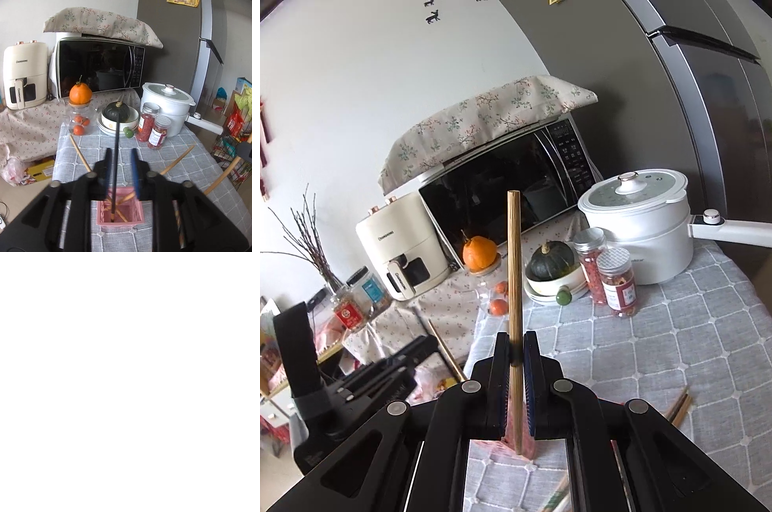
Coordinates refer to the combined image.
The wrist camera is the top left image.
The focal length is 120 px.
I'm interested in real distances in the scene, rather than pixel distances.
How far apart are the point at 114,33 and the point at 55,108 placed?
425mm

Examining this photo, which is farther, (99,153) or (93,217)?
(99,153)

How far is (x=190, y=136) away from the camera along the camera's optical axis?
52.1 cm

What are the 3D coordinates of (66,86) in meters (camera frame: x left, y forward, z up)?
(0.239, 0.417, 0.158)

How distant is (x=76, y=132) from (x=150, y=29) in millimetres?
620

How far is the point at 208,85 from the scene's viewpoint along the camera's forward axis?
62.5cm

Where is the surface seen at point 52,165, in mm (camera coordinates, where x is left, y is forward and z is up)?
(384, 518, -214)

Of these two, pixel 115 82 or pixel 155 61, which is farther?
pixel 155 61

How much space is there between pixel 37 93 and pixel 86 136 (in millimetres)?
296

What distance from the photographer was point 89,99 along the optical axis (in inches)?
15.55

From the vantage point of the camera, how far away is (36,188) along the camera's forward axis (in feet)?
1.501

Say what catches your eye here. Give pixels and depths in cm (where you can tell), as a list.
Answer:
- cloth (70, 159): 33.6 cm
- wire rack (242, 135)
- black chopstick (116, 155)
- green squash (120, 111): 44.1 cm
- white electric pot (166, 104): 40.6 cm
- microwave (99, 65): 46.2 cm

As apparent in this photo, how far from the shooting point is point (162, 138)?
1.297 ft

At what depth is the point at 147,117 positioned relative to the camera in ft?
1.327

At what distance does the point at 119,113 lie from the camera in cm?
43.6

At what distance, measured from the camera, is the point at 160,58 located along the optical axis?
675 mm

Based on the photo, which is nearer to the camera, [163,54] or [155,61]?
[163,54]

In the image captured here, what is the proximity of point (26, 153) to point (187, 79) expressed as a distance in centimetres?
93.4
